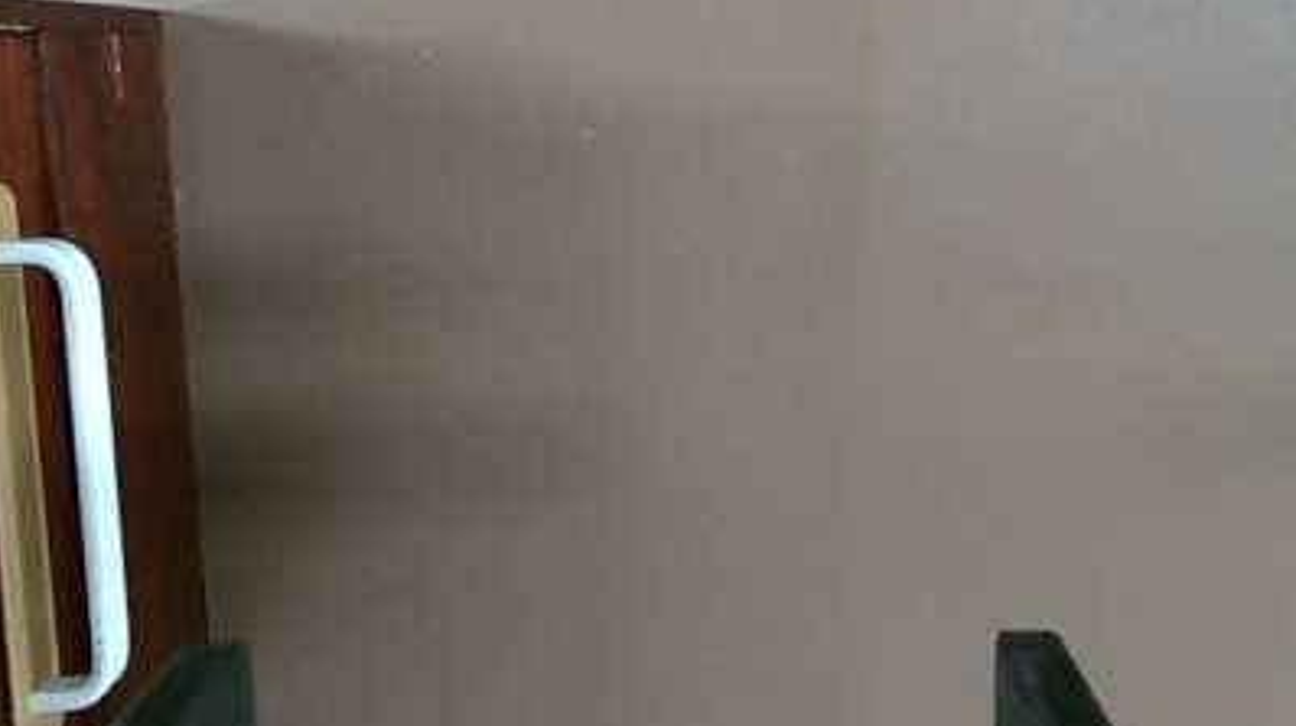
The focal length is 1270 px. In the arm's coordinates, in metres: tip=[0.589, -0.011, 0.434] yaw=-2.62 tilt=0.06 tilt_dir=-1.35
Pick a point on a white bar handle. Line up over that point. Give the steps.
White bar handle: at (86, 457)
Where the gripper would land: (663, 202)
Offset right in the picture ≈ -0.200 m
Offset up in the picture ≈ -0.067 m
Picture right, in the arm's axes = (cos(yaw), sin(yaw)) = (cos(-2.62), sin(-2.62)) = (-0.867, -0.498)
Picture up, in the arm's axes = (-sin(yaw), cos(yaw)) = (0.498, -0.867)
Move = offset right × picture right + offset up × picture up = -0.200 × (-0.867, -0.498) + (-0.067) × (0.498, -0.867) = (0.140, 0.158) m
Goal = tip + move = (0.589, -0.011) + (0.140, 0.158) = (0.729, 0.147) m
Length of the move = √(0.140² + 0.158²) = 0.211 m
Lined up before the move (within 0.02 m)? 0.211 ≥ 0.02, so no
